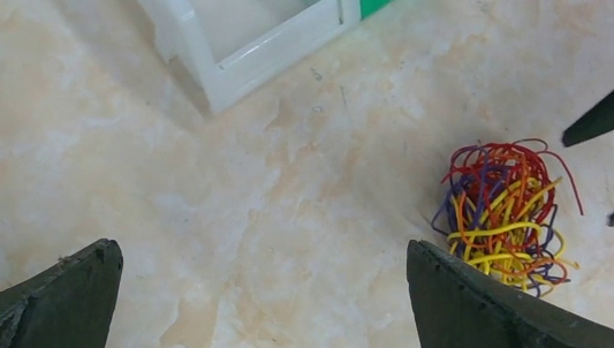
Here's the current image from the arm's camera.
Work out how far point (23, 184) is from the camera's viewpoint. Looks like 28.6cm.
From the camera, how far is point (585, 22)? I'd estimate 43.2cm.
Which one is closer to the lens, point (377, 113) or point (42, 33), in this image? Point (42, 33), I think.
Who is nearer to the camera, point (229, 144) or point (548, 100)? Point (229, 144).
